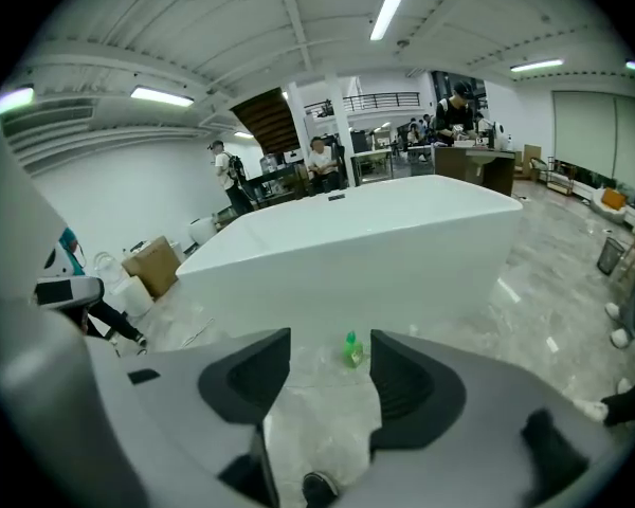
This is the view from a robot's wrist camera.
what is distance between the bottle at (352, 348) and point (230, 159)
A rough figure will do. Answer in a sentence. The straight-line distance between the bottle at (352, 348) and point (230, 159) is 3.14 metres.
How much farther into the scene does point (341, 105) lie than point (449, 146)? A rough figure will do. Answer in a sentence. In this image, point (341, 105) is behind point (449, 146) by roughly 1.41 metres.
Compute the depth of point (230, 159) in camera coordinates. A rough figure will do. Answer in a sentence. Seen from the camera, point (230, 159) lies at a depth of 2.35 metres.
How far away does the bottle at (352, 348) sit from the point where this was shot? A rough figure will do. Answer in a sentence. From the lens, the bottle at (352, 348) is about 0.56 metres away.
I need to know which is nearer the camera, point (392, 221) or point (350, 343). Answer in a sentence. The nearer to the camera, of point (392, 221) and point (350, 343), is point (350, 343).
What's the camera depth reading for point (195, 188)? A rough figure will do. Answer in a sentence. Measured from the camera, point (195, 188) is 3.38 metres away.
